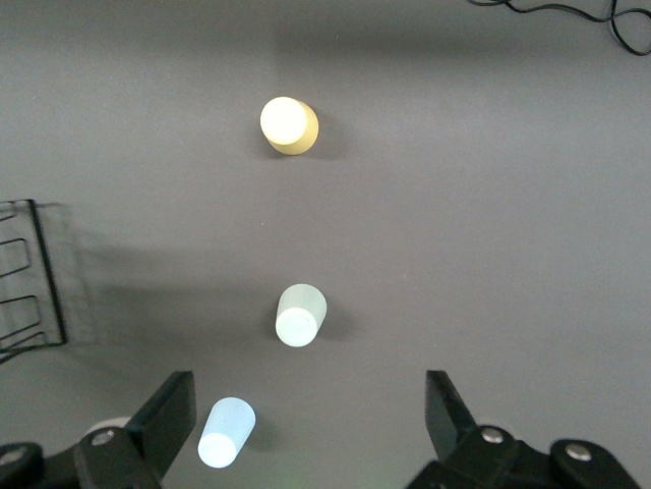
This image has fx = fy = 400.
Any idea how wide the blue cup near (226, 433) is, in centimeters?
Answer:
Around 6.7 cm across.
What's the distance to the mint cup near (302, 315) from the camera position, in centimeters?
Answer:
I'd say 52.3 cm.
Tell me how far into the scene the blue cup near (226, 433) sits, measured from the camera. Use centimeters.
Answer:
Approximately 57.2 cm.
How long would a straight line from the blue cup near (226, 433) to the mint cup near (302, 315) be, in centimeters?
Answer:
~22.1 cm
